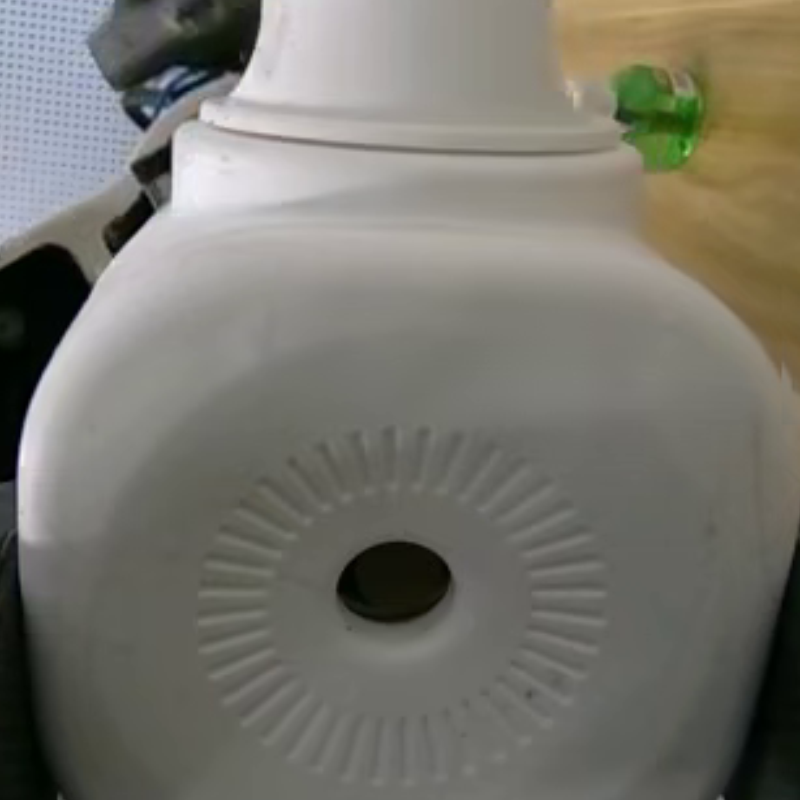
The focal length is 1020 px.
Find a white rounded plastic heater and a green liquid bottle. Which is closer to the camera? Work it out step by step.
White rounded plastic heater: at (413, 485), depth ≈ 7.2 cm
Green liquid bottle: at (660, 102), depth ≈ 43.6 cm
Depths: 7.2 < 43.6
Answer: white rounded plastic heater
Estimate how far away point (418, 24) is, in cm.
7.0
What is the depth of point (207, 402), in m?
0.069
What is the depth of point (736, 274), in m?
0.391
